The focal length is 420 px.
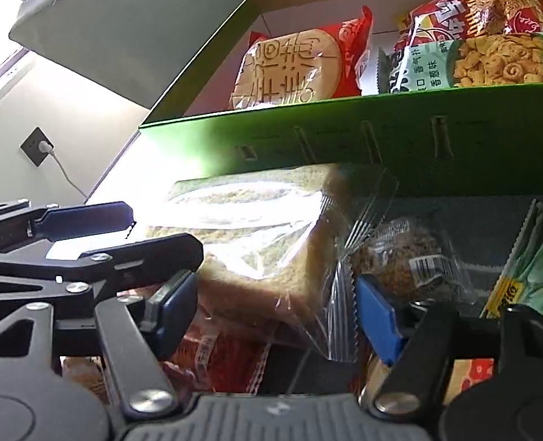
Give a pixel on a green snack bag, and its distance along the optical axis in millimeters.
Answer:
(480, 65), 201 millimeters

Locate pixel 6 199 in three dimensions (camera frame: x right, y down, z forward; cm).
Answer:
(-71.8, -4.1, 97.6)

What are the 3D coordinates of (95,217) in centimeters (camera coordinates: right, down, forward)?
(-9.5, 0.0, 21.4)

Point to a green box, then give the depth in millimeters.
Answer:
[441,149], 187 millimeters

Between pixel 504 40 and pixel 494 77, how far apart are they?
29mm

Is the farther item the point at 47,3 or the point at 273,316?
the point at 47,3

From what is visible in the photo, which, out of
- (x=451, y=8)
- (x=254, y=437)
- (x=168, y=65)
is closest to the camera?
(x=254, y=437)

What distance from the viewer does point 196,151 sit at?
25.3cm

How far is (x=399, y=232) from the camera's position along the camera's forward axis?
17.1 centimetres

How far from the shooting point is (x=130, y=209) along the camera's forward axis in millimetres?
222

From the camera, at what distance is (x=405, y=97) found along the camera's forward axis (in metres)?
0.17

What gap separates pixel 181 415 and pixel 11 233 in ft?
0.57

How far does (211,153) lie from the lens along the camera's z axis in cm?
24.9

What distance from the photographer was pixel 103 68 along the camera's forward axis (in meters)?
0.79

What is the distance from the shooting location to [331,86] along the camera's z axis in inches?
9.16

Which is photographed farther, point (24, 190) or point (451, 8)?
point (24, 190)

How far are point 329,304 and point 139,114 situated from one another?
141.3 centimetres

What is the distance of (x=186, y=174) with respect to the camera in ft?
0.91

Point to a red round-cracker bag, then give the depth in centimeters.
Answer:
(299, 70), 24.6 centimeters

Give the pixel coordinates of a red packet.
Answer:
[214, 356]

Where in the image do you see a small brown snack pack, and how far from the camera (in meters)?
(412, 262), 0.165 meters

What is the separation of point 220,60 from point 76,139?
1.03m

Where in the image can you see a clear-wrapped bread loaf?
(260, 251)
